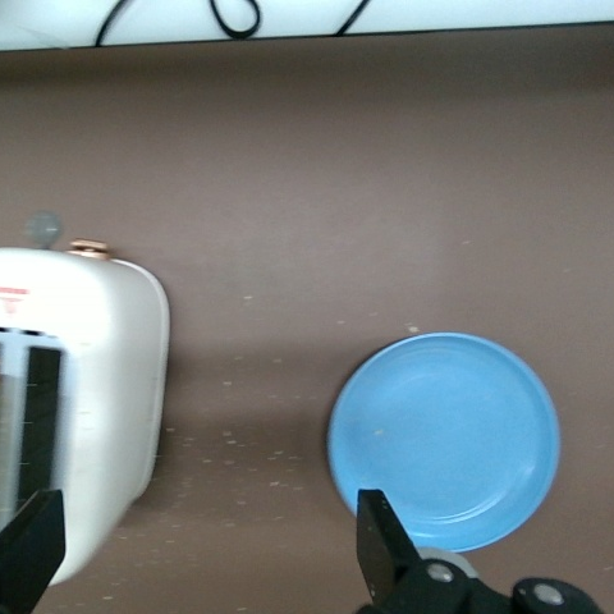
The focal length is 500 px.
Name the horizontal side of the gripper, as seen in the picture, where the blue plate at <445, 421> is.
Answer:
right
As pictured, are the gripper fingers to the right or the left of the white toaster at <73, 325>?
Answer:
right
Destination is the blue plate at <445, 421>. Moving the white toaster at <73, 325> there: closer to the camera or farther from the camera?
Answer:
farther
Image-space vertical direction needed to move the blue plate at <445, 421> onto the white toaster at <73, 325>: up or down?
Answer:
up
